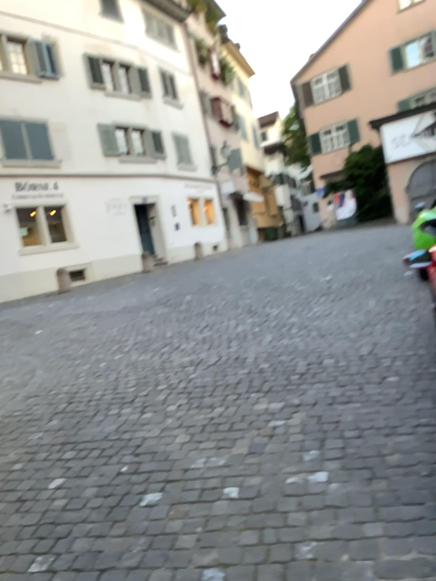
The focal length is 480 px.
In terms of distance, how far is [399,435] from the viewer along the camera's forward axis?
261 cm

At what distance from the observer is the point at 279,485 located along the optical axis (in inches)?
92.4

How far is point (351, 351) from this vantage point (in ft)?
13.5

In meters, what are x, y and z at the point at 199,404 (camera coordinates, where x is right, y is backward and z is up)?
(-0.13, -3.66, -0.92)

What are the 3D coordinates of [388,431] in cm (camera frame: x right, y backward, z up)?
(96, -268, -83)

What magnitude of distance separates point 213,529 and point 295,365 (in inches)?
83.3

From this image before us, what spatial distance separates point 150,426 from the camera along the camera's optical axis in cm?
340

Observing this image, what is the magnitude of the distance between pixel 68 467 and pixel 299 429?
147cm

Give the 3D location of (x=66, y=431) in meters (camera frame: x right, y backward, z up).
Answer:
(-1.15, -3.61, -1.12)

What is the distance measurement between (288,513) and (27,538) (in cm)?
128

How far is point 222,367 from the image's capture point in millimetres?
4457

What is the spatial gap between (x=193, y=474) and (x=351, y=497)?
882mm

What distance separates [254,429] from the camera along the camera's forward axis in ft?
9.94

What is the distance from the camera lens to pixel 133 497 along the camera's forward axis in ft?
8.26

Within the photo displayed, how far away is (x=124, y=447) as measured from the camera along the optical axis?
3.14 meters

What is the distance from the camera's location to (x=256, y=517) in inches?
84.4
